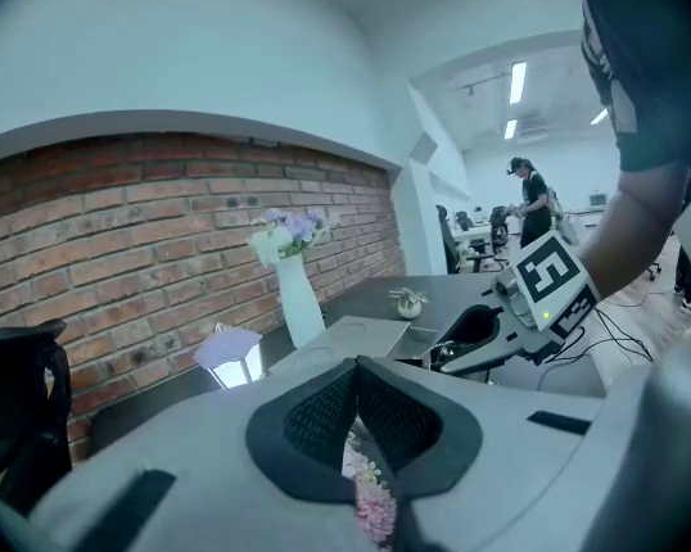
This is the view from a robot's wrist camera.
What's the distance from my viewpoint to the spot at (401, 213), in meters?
Somewhere near 1.38 m.

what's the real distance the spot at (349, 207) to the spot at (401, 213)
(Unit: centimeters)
I'd say 56 cm.

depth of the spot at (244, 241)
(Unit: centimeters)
59 cm, roughly.

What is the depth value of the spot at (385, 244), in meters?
That's 1.27 m.

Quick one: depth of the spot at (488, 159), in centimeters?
Its depth is about 395 cm.

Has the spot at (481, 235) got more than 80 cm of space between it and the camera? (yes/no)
Yes

